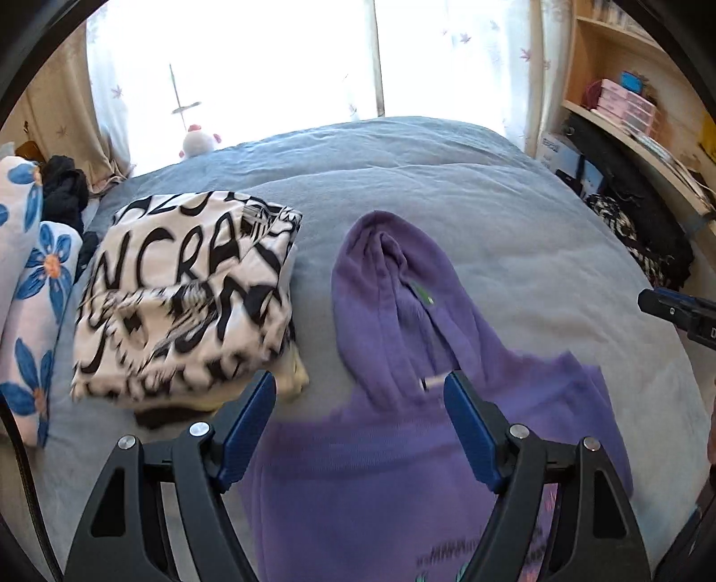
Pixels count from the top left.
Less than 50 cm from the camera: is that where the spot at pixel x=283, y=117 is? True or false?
False
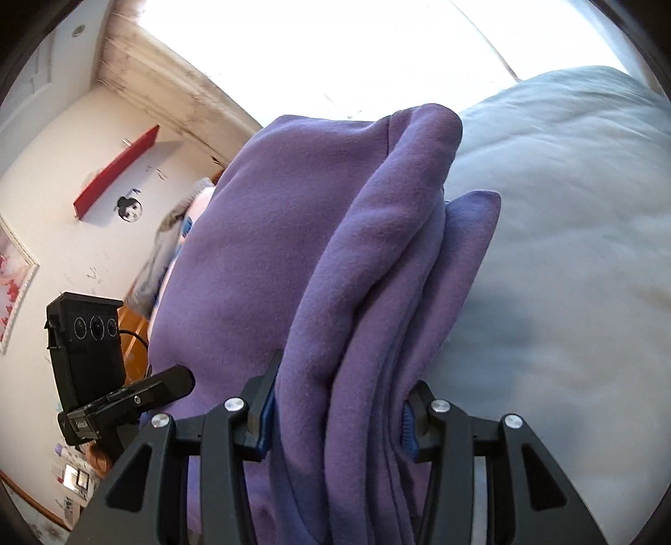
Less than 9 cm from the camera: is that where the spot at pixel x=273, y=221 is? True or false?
False
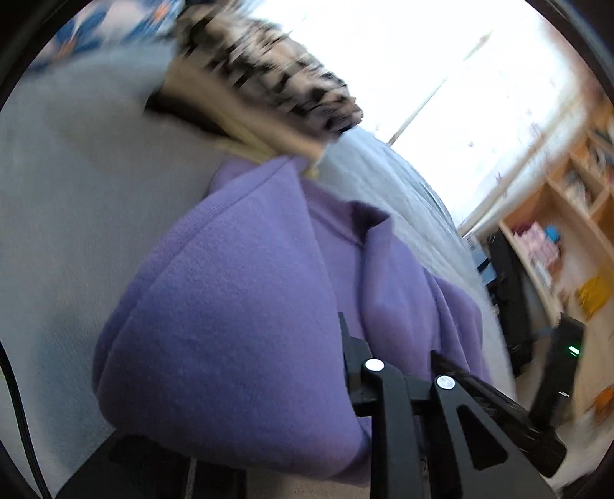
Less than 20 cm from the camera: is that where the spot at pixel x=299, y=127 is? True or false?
False
